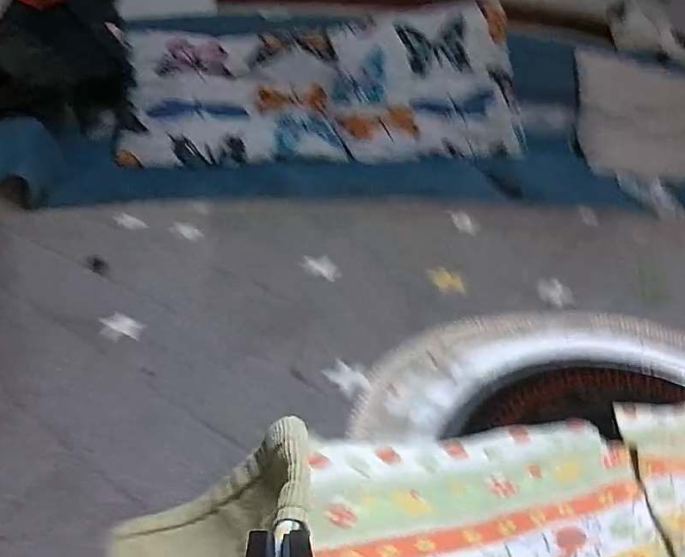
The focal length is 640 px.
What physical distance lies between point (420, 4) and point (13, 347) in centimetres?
223.6

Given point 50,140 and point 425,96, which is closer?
point 50,140

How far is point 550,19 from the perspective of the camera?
7.461 feet

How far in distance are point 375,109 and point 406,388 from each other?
63.27 inches

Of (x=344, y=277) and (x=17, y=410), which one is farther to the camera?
(x=344, y=277)

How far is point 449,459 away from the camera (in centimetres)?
28.0

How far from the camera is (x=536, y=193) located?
1638 mm

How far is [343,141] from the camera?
1766 millimetres

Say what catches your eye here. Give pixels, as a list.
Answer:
- beige sleeve cuff [289,465]

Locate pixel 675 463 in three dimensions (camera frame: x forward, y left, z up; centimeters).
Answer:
(28.4, -17.1, -8.6)

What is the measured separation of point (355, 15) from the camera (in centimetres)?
186.9

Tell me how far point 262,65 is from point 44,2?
654 mm

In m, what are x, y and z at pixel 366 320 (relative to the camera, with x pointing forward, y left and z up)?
(0.382, -0.014, -0.025)

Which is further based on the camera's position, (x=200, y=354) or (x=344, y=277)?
(x=344, y=277)

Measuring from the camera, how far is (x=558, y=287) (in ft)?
1.451

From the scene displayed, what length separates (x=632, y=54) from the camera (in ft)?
6.950

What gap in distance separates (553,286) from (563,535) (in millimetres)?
230

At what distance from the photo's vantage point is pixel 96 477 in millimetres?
253
